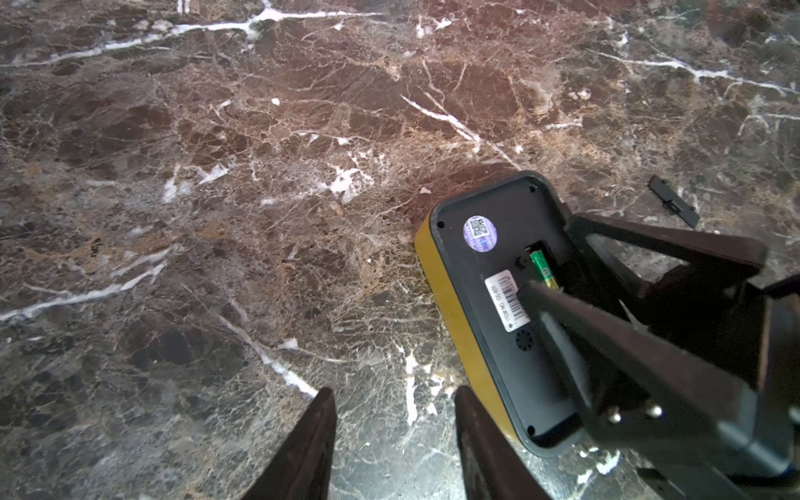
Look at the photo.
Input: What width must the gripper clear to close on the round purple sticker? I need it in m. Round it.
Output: 0.02 m
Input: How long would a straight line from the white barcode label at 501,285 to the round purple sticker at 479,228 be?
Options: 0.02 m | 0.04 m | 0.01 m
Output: 0.04 m
